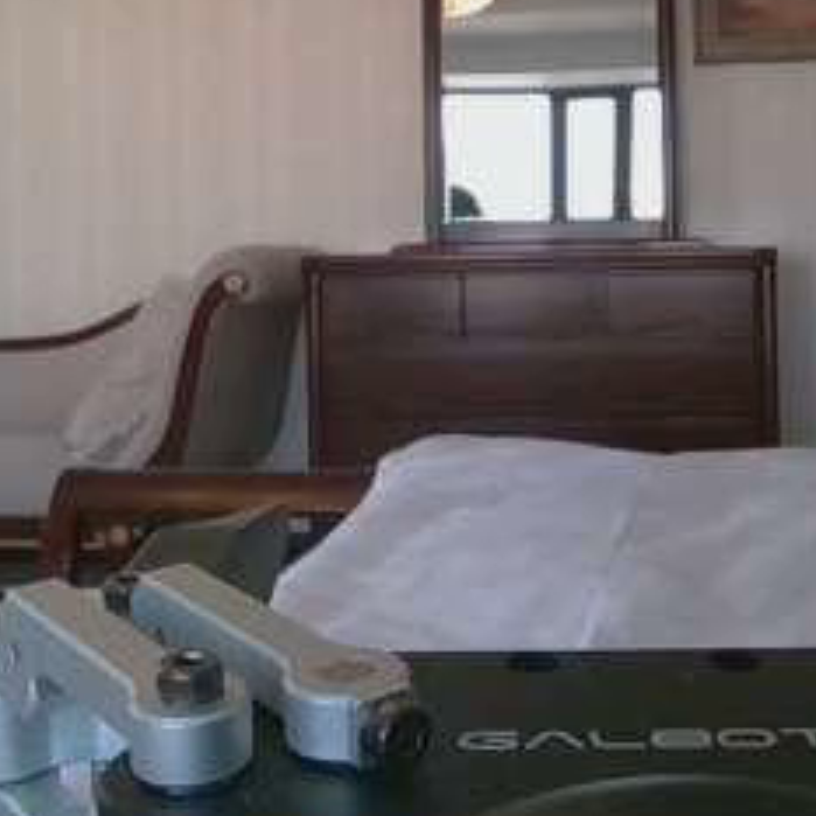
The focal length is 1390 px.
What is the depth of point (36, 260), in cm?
396.2
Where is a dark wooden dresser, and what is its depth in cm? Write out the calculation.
Pixel: (639, 344)
Endpoints: (310, 360), (775, 339)
Size in pixels = √((775 - 310)² + (360 - 339)²) = 465 px
True size ≈ 112.9 cm
Depth = focal length · true size / size in pixels = 1390 · 112.9 / 465 = 337.5 cm
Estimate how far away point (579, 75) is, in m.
3.774
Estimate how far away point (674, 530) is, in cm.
125.6
